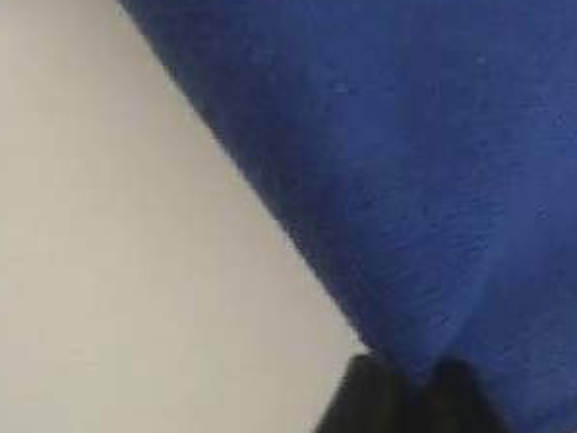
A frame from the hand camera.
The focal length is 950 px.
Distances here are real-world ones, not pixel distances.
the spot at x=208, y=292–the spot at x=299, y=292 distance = 2.0 cm
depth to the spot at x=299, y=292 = 21.3 cm
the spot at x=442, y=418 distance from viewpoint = 9.8 cm
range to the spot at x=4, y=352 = 19.9 cm
